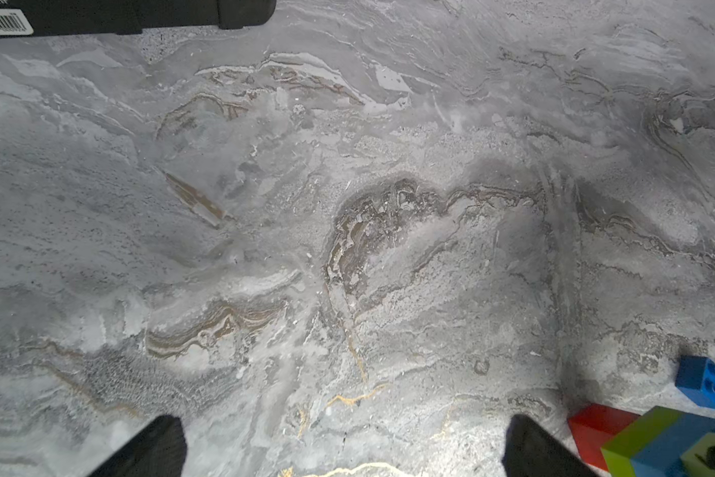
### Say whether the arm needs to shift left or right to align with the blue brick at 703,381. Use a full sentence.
Relative to my fingers, the blue brick at 703,381 is on my right.

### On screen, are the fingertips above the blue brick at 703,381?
No.

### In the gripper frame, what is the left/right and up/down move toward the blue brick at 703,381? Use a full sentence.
The in-plane displacement from the gripper axis to the blue brick at 703,381 amounts to 31.7 cm right and 15.1 cm down.

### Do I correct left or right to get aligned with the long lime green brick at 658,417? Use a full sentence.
Relative to the end effector, the long lime green brick at 658,417 falls on the right.

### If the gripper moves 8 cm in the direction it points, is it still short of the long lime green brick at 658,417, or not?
yes

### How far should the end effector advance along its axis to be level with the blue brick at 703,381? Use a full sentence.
Depth-wise, along the approach, the blue brick at 703,381 lies in front of the fingers by 15.5 cm.

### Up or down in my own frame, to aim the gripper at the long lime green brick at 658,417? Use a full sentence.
For pointing at the long lime green brick at 658,417, the required vertical shift in the gripper's own frame is down.

